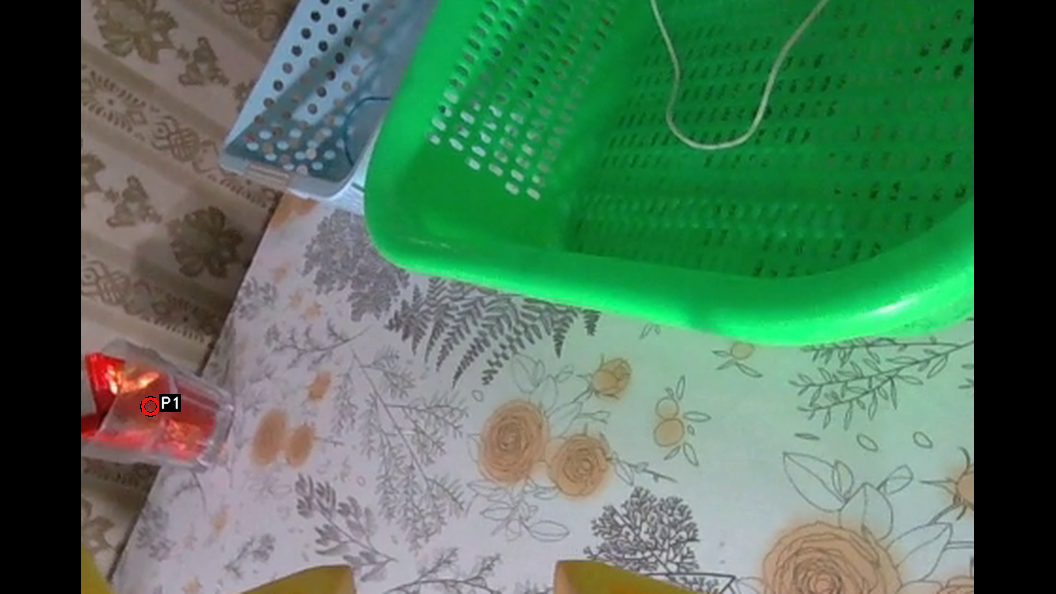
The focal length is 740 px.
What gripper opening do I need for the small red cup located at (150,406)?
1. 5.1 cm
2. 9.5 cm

2.

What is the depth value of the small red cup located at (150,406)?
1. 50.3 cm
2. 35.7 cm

1.

